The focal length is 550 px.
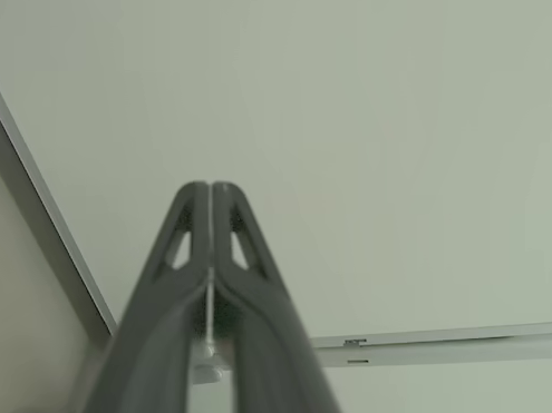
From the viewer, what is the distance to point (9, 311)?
753mm

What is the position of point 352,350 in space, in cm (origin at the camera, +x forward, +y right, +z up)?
(92.2, 12.3, -23.0)

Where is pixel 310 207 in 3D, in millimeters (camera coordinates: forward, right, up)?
(747, 46, 0)

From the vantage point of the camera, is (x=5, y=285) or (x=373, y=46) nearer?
(x=373, y=46)

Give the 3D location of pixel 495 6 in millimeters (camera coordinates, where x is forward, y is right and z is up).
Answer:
(568, 220, 203)

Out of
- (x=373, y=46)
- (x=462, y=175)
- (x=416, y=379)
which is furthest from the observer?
(x=416, y=379)

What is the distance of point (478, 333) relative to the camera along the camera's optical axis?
871 millimetres

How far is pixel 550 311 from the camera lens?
830 millimetres

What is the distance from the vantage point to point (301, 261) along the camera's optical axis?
807 mm

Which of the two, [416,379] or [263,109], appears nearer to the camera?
[263,109]

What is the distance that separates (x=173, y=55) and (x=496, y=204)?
0.438 meters

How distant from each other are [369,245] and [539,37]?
330 mm

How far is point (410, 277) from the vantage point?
0.813 m

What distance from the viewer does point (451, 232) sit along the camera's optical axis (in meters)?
0.754

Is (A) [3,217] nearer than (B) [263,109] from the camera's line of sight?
No

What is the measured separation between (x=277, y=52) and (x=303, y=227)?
0.258m

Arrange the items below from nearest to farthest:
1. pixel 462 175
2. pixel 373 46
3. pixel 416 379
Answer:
pixel 373 46
pixel 462 175
pixel 416 379

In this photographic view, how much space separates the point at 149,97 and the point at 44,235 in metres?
0.357

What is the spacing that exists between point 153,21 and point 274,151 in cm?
22.1

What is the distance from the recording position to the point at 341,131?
0.673m

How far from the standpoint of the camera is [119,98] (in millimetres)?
657

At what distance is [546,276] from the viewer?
2.579 feet

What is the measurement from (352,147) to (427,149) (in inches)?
3.38
